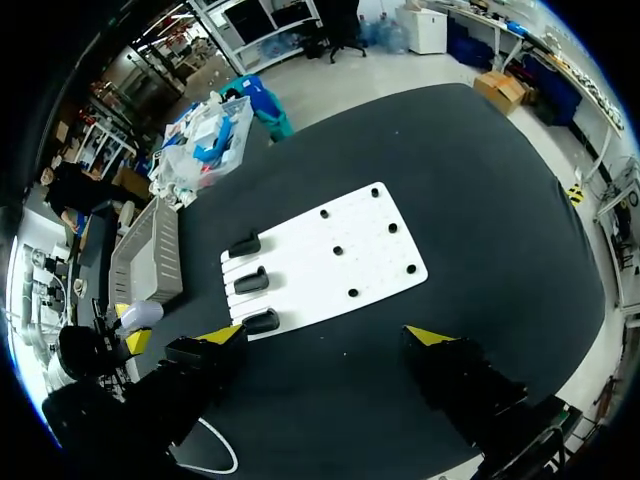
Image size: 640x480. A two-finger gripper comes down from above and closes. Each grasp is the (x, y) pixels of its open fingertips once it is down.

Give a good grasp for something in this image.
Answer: [[254, 269], [261, 299]]

